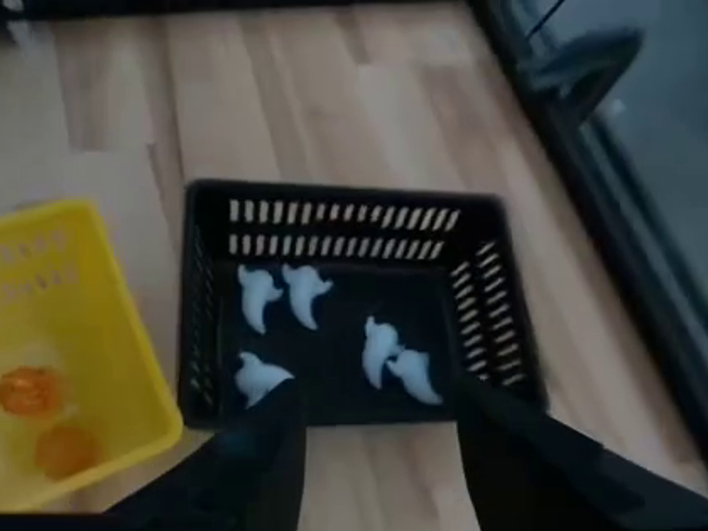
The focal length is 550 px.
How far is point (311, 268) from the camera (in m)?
0.286
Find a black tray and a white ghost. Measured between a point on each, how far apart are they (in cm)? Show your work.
Black tray: pixel (411, 252), depth ≈ 29.6 cm
White ghost: pixel (310, 286), depth ≈ 28.2 cm
Gap in the image plane ≈ 5.7 cm
Depth gap = 29.6 - 28.2 = 1.4 cm
Total distance = √(gap in the image plane² + depth gap²) = √(5.7² + 1.4²) = 5.9 cm
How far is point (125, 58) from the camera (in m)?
0.334
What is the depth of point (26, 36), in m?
0.322
